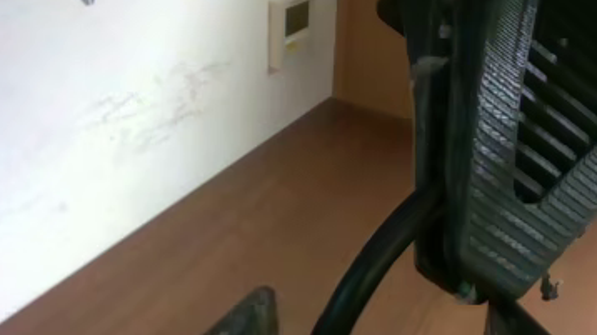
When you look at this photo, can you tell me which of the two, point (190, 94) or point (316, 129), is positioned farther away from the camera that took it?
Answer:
point (316, 129)
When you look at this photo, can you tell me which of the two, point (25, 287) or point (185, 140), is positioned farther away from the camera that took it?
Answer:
point (185, 140)
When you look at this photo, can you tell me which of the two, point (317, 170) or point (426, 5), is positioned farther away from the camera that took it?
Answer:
point (317, 170)
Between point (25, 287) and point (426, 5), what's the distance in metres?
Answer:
approximately 0.679m
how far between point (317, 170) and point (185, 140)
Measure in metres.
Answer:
approximately 0.228m
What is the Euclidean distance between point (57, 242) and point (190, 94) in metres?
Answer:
approximately 0.256m
